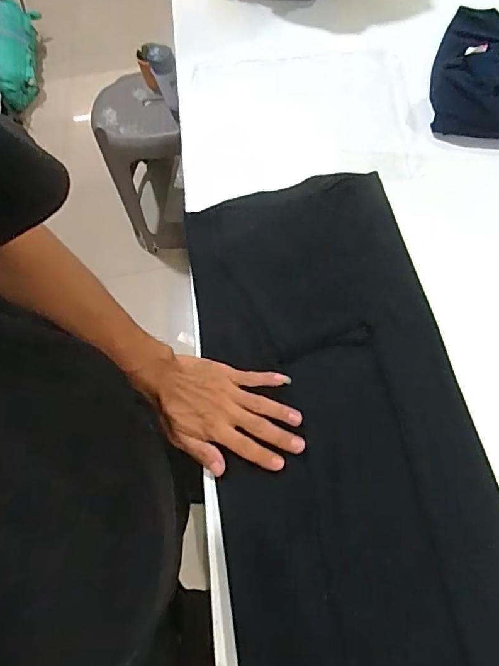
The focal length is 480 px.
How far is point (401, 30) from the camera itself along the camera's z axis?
2.512 feet

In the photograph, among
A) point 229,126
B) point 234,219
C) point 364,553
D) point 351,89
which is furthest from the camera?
point 229,126

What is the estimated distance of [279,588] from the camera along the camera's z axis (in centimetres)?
53.1

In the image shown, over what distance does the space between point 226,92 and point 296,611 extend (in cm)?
81.4

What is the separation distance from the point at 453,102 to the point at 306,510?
60.8cm

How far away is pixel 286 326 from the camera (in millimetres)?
614

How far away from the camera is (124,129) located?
1280 mm

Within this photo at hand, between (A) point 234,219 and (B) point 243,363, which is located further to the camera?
(A) point 234,219

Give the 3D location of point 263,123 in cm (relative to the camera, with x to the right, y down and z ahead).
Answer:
(2.9, -40.2, 86.8)

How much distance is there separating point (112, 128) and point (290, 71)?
26.75 inches

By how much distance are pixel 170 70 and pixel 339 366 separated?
0.919 m

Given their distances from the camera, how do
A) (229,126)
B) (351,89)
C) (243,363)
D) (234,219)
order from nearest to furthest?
(243,363), (234,219), (351,89), (229,126)

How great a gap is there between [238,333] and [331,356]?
118 mm

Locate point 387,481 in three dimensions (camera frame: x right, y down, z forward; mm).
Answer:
(152, 155, 531)

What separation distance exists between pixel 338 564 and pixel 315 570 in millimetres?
24

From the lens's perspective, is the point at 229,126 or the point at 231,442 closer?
the point at 231,442

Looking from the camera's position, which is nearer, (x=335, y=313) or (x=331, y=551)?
(x=331, y=551)

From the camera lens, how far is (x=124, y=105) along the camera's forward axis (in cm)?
132.4

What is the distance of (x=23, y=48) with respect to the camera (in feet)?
6.667

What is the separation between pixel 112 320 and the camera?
503mm

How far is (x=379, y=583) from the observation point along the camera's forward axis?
20.33 inches

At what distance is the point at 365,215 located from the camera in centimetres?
64.6

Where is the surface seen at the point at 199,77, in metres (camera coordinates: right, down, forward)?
(-0.094, -0.487, 0.866)
